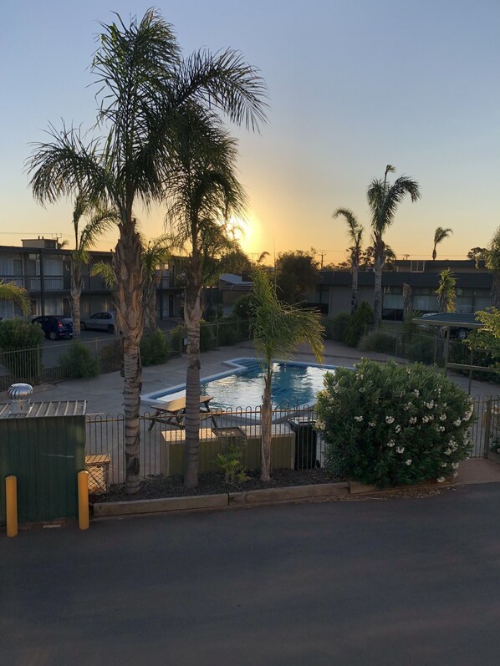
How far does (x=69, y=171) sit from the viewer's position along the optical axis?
312 inches

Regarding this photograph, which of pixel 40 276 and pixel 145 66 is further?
pixel 40 276

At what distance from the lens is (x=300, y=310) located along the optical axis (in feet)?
29.7

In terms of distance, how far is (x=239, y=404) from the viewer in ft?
58.6

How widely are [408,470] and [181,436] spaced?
384cm

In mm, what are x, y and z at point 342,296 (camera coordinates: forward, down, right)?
(39656, -2708, 6800)

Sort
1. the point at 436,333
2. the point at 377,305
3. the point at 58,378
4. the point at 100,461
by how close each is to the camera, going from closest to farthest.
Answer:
the point at 100,461
the point at 58,378
the point at 436,333
the point at 377,305

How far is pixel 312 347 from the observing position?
29.8ft

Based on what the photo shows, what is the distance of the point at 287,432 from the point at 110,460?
315 cm

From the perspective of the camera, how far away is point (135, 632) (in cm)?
514

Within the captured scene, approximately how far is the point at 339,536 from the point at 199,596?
226 cm

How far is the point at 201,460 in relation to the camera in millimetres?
9070

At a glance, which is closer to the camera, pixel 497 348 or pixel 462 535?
pixel 462 535

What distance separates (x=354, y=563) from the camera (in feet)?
21.4

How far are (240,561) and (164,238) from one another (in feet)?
54.6

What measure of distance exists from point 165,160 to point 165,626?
608 cm

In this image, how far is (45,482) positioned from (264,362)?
3723 mm

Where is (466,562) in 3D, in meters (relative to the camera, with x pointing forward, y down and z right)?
(6.61, 2.82, 2.65)

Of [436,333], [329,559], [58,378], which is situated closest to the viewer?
[329,559]

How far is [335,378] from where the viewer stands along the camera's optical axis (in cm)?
927

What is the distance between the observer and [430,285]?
35344 mm

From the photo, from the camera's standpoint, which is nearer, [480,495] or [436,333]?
[480,495]

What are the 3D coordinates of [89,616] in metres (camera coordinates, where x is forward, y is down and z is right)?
(5.41, 2.84, -1.61)
